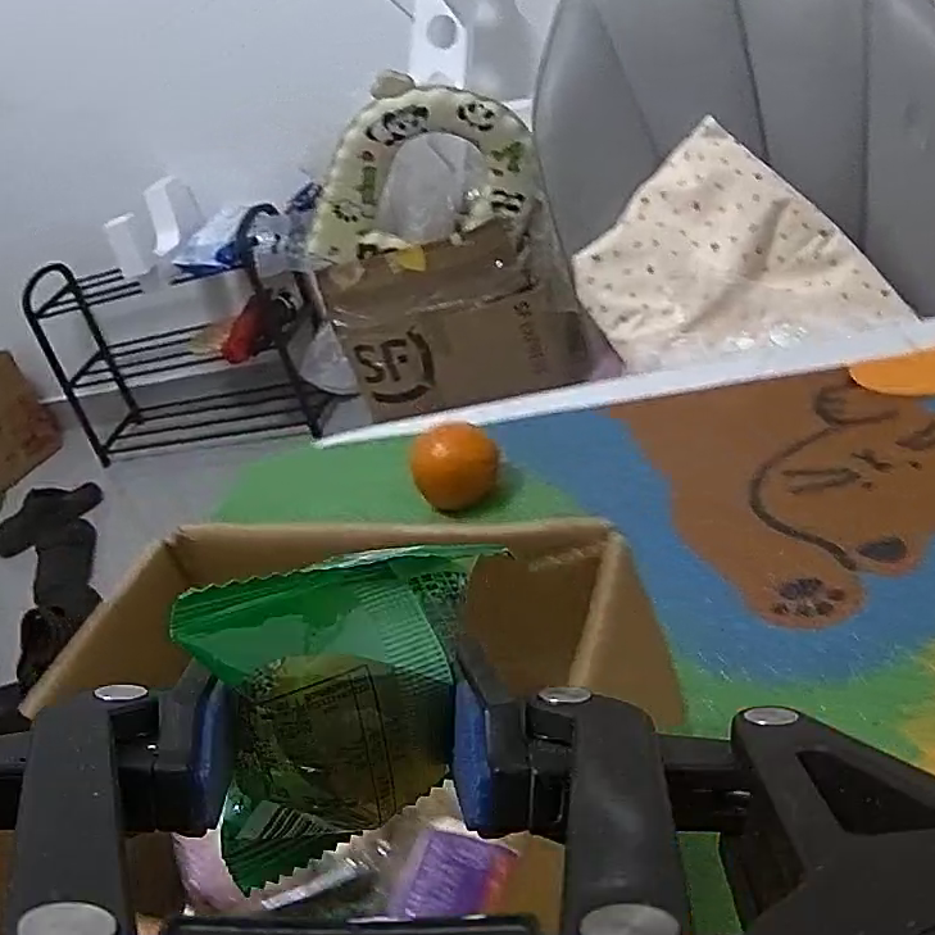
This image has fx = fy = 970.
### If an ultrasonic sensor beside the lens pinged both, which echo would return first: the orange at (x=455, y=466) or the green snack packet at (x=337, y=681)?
The green snack packet.

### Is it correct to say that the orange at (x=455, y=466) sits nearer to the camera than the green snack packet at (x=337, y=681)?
No.

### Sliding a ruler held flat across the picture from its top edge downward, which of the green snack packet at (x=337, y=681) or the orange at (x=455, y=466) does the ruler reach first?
The orange.

